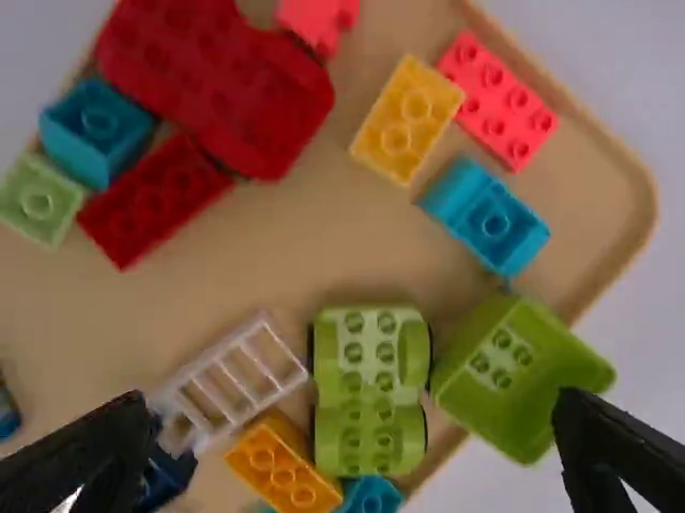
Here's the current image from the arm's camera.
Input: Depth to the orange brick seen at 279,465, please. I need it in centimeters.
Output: 22 centimetres
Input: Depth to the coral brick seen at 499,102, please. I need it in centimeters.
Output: 20 centimetres
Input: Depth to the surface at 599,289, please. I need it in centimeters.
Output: 23 centimetres
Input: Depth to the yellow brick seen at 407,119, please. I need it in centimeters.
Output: 19 centimetres
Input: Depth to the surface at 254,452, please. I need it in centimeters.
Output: 22 centimetres
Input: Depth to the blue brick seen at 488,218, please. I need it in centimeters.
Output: 20 centimetres
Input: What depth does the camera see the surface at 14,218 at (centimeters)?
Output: 18 centimetres
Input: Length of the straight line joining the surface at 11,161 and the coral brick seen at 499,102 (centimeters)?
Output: 24 centimetres
